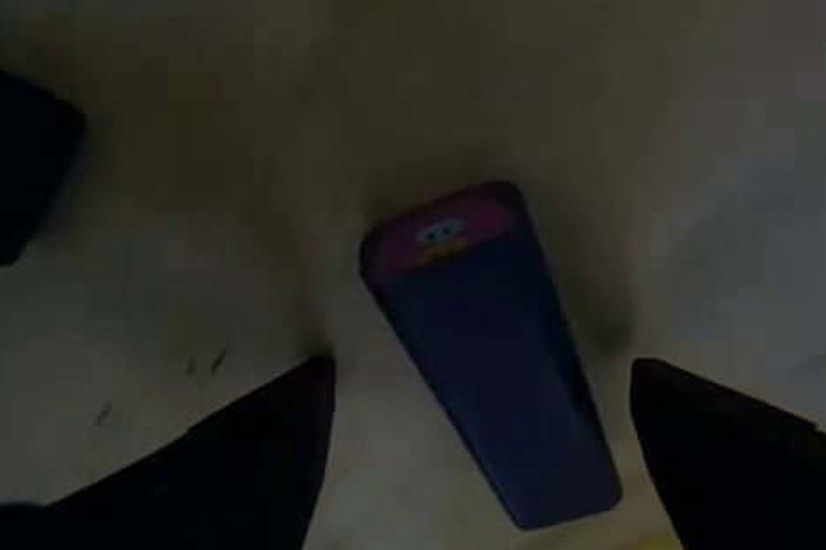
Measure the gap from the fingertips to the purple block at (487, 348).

Estimated at 0.9 inches.

